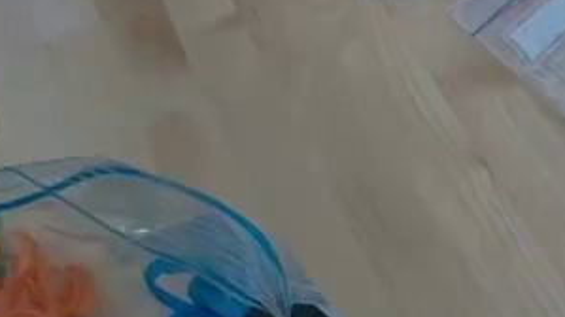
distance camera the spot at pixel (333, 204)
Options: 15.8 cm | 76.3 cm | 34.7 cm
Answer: 34.7 cm
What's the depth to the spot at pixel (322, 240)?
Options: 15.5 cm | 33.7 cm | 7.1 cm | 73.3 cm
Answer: 33.7 cm
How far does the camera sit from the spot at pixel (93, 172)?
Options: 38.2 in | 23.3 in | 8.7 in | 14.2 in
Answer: 14.2 in
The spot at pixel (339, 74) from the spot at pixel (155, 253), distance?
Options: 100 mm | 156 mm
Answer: 156 mm
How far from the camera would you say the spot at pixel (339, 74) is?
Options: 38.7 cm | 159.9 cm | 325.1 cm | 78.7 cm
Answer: 38.7 cm
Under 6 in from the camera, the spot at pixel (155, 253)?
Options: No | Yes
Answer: No
